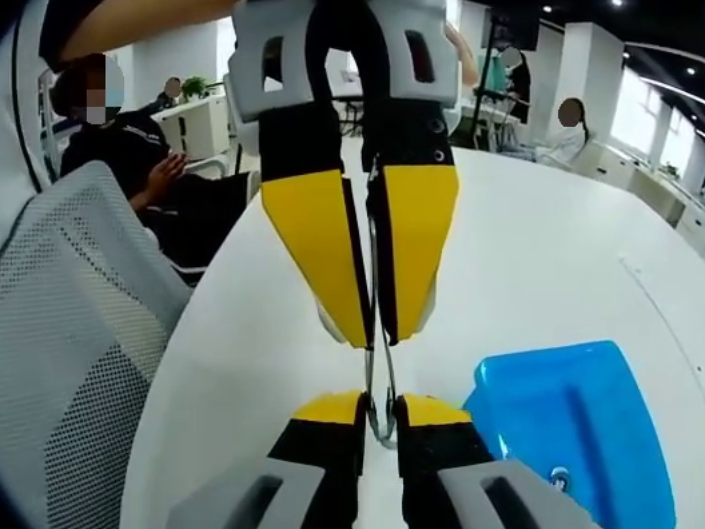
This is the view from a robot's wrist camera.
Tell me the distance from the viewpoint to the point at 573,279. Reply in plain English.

That's 0.261 meters.

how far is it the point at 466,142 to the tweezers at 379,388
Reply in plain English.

About 2.253 meters.

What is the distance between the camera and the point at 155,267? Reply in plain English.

0.210 meters.

